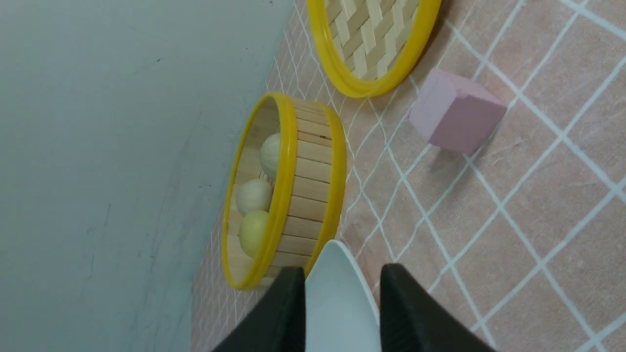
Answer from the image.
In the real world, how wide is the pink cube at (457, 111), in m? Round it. roughly 0.05 meters
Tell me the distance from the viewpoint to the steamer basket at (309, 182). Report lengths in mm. roughly 413 millimeters
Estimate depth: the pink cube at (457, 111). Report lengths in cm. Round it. roughly 24 centimeters
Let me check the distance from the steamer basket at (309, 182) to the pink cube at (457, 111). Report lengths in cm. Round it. roughly 19 centimeters
